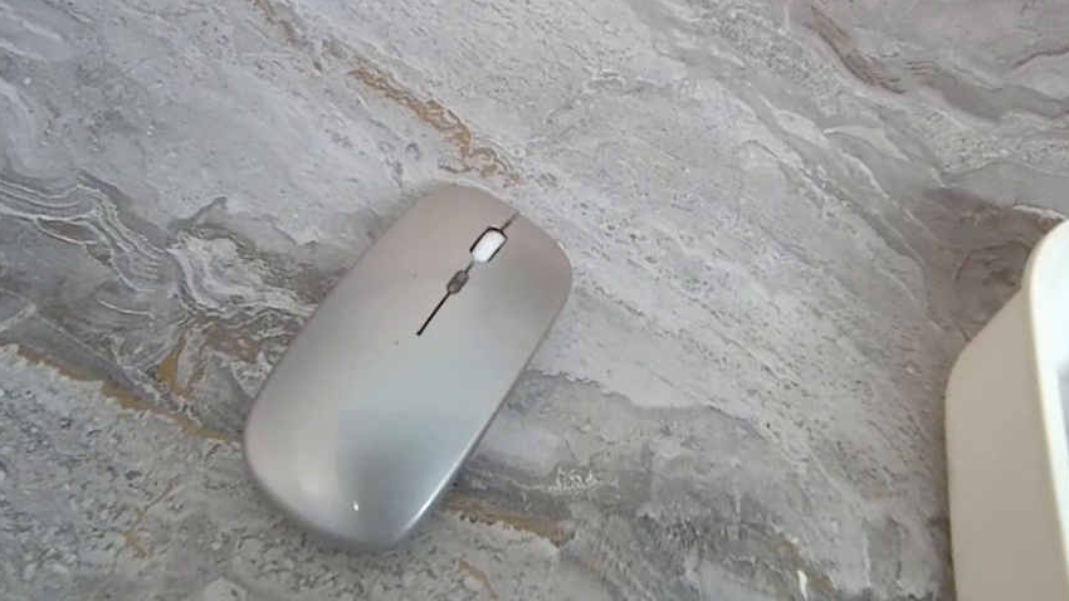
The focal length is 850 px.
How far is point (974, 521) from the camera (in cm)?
24.1
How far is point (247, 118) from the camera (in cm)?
28.1
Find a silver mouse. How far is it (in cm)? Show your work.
Location: (398, 371)
Opposite edges: (295, 520), (512, 208)
Apparent size = √((512 − 295)² + (520 − 208)²) = 380 px
True size ≈ 10.3 cm
Depth = focal length × true size ÷ apparent size = 850 × 10.3 ÷ 380 = 23.0 cm
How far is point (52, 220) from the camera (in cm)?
24.6
